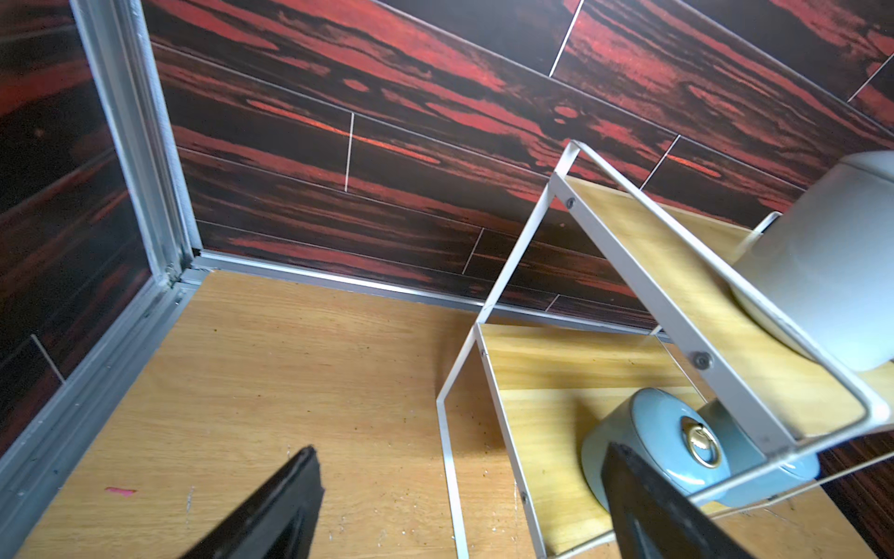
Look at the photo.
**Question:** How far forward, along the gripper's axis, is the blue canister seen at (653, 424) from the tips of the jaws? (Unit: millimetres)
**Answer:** about 94 millimetres

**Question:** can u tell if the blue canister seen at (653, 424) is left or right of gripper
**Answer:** right

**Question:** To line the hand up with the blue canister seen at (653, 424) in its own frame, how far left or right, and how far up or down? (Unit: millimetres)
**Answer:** 138 millimetres to the right / 96 millimetres down

